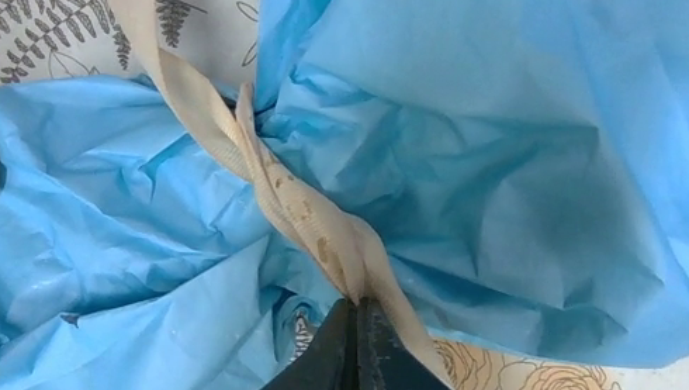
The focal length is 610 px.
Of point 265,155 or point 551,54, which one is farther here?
point 265,155

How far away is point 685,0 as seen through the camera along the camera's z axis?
0.113 metres

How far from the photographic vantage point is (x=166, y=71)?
153 millimetres

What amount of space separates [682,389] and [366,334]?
12.7 cm

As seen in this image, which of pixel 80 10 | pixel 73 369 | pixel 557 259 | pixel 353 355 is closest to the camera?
pixel 353 355

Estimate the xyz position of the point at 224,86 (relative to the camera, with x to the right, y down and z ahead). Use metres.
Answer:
(-0.040, -0.036, 0.209)

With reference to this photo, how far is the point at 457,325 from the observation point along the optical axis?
15.2cm

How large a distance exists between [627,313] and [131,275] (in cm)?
12.3

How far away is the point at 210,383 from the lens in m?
0.153

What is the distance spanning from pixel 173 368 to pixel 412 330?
6.1 cm

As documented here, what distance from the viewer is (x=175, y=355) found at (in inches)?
5.91

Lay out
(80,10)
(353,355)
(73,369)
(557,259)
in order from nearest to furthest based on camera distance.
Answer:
(353,355), (557,259), (73,369), (80,10)

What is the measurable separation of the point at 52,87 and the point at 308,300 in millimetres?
92

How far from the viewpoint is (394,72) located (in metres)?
0.127

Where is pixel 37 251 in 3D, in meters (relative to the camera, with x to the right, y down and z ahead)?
(-0.083, 0.015, 0.166)

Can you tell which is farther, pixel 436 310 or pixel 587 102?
pixel 436 310

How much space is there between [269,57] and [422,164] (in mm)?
43

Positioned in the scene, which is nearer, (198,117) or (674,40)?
(674,40)

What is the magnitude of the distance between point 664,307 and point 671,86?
5.0 centimetres

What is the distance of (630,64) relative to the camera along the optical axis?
0.117m

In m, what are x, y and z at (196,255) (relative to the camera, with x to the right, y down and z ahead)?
(-0.038, 0.016, 0.156)

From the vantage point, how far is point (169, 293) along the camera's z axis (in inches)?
5.97

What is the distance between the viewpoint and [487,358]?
19.2 cm
